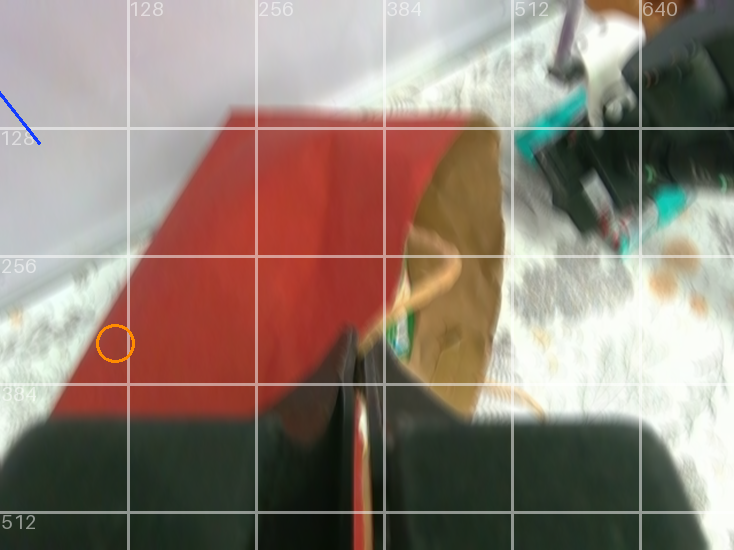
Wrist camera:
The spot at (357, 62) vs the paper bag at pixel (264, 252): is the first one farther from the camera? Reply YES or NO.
YES
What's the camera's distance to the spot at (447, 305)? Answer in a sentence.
The distance between the lens and the spot at (447, 305) is 414 millimeters.
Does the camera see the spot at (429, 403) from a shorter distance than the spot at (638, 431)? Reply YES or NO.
NO
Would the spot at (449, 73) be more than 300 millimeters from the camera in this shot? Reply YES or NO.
YES
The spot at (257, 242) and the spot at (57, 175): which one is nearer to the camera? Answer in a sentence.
In the comparison between the spot at (257, 242) and the spot at (57, 175), the closer to the camera is the spot at (257, 242).
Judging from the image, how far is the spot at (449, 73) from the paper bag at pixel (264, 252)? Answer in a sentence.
Taking depth into account, the spot at (449, 73) and the paper bag at pixel (264, 252) are 405 millimeters apart.
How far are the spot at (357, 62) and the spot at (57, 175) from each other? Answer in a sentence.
In the real scene, the spot at (357, 62) and the spot at (57, 175) are separated by 327 millimeters, point to point.
